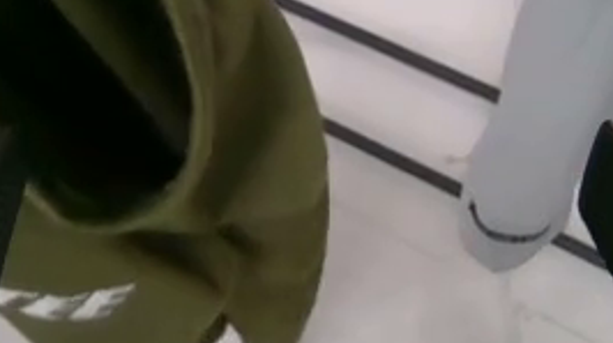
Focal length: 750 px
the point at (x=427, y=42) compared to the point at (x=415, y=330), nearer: the point at (x=415, y=330)
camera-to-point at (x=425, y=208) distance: 97.1 cm
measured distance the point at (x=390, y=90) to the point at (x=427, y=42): 9.3 cm
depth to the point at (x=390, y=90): 103.1 cm
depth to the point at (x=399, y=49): 104.4 cm
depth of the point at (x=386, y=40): 105.4 cm
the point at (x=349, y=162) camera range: 99.7 cm
